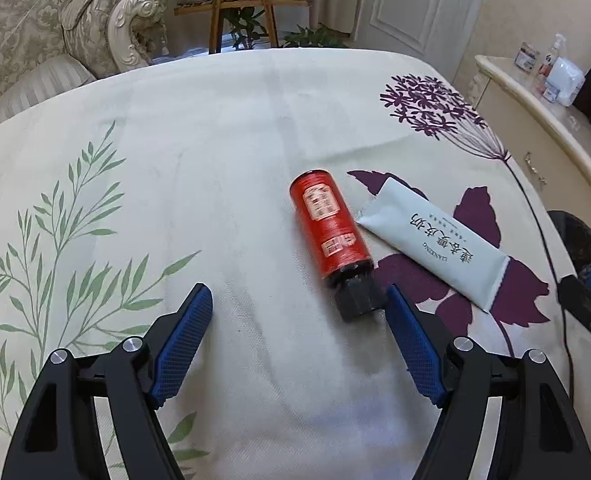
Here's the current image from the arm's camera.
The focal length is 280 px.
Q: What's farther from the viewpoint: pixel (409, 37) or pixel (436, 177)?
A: Out of pixel (409, 37) and pixel (436, 177), the one further from the camera is pixel (409, 37).
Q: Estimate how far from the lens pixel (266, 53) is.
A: The camera is separated from pixel (266, 53) by 23.4 centimetres.
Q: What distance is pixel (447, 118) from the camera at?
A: From the viewpoint of this photo, pixel (447, 118) is 19.9 centimetres away.
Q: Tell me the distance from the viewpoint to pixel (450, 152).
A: Looking through the camera, pixel (450, 152) is about 17.6 centimetres away.
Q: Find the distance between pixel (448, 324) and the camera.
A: Pixel (448, 324) appears at a camera distance of 12.0 centimetres.
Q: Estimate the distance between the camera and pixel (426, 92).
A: By my estimate, pixel (426, 92) is 21.6 centimetres from the camera.
